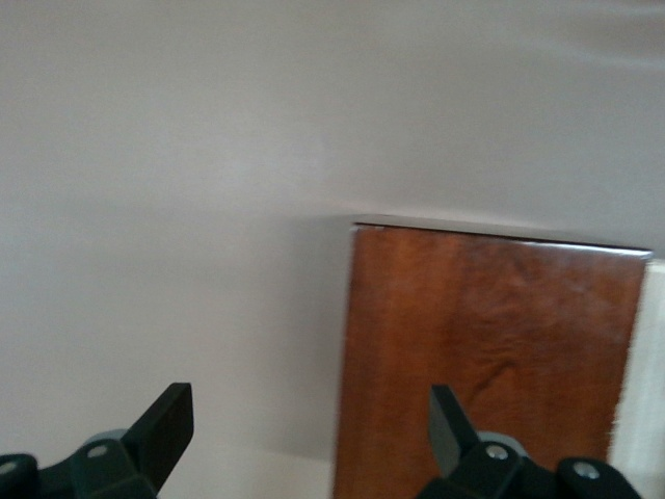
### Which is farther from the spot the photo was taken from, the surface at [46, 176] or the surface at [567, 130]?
surface at [46, 176]

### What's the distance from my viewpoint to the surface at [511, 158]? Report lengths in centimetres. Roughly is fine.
54

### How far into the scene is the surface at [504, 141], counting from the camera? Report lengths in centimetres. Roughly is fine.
54

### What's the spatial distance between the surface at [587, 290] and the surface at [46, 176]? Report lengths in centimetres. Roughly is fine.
79

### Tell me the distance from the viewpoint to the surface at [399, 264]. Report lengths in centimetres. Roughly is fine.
38

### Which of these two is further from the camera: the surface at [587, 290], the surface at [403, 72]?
surface at [403, 72]

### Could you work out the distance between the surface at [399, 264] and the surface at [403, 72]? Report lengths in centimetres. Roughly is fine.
32

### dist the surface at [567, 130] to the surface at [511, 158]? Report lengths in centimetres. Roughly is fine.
8

